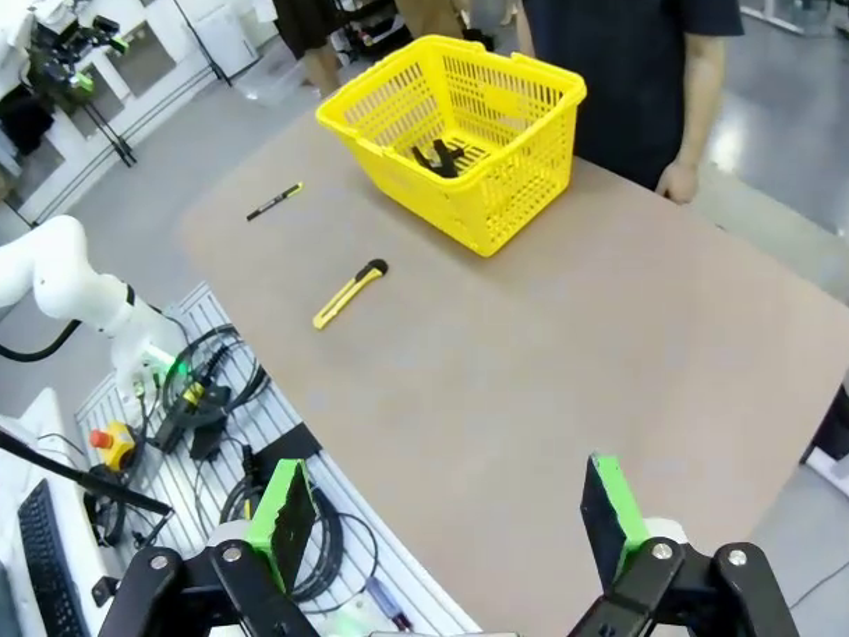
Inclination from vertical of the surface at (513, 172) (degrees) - 10 deg
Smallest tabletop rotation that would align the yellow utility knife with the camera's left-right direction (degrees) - 43 deg
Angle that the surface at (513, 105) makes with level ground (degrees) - 83 deg
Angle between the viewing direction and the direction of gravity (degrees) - 37 deg
